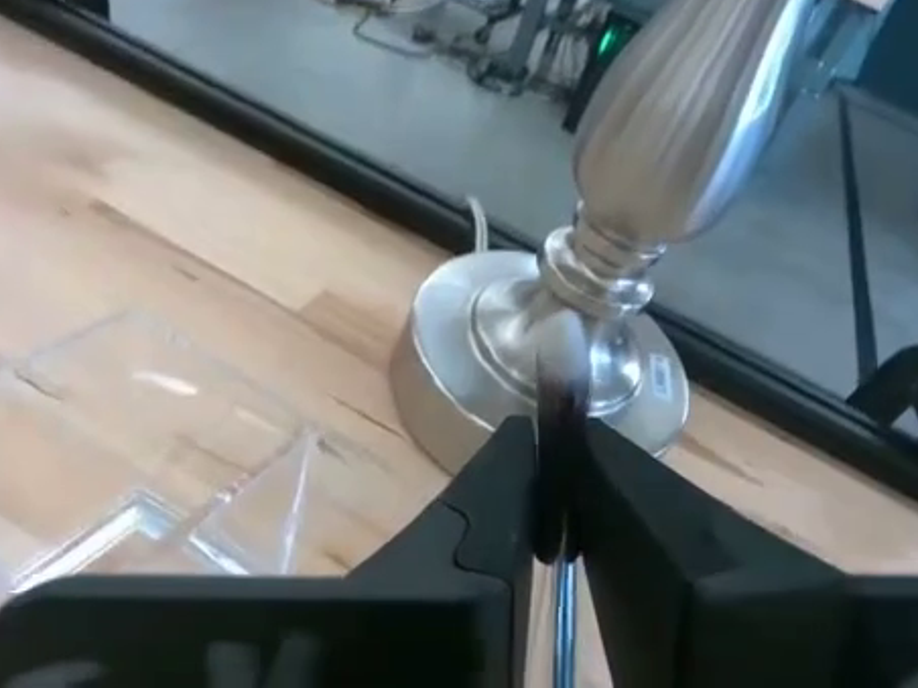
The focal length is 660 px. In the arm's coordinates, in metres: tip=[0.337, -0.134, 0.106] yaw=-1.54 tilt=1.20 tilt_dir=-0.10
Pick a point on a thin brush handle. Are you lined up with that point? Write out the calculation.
Thin brush handle: at (553, 429)
Going straight down, the gripper lands at: (552, 435)
Offset right in the picture ≈ -0.004 m
Offset up in the picture ≈ -0.007 m
Picture right, in the arm's axes = (cos(yaw), sin(yaw)) = (cos(-1.54), sin(-1.54)) = (0.031, -1.000)
Picture up, in the arm's axes = (-sin(yaw), cos(yaw)) = (1.000, 0.031)
Move = offset right · picture right + offset up · picture up = -0.004 · (0.031, -1.000) + (-0.007) · (1.000, 0.031) = (-0.007, 0.004) m
New position = tip + move = (0.337, -0.134) + (-0.007, 0.004) = (0.330, -0.130) m
Length of the move = √((-0.007)² + 0.004²) = 0.008 m
Lined up (within 0.02 m)? 0.008 < 0.02, so yes
